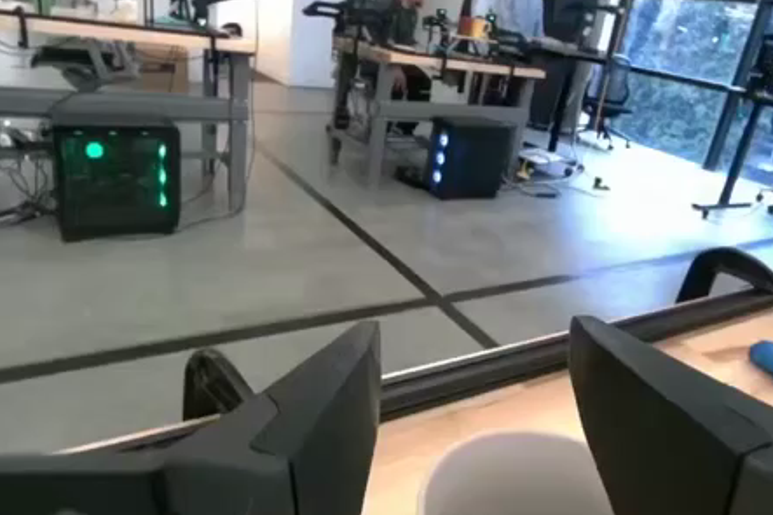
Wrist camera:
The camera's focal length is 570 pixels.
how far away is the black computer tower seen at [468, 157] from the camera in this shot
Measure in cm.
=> The depth is 339.8 cm.
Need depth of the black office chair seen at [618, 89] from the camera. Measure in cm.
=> Approximately 523.1 cm.
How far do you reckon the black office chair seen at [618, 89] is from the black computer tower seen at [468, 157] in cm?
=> Best guess: 256.9 cm.
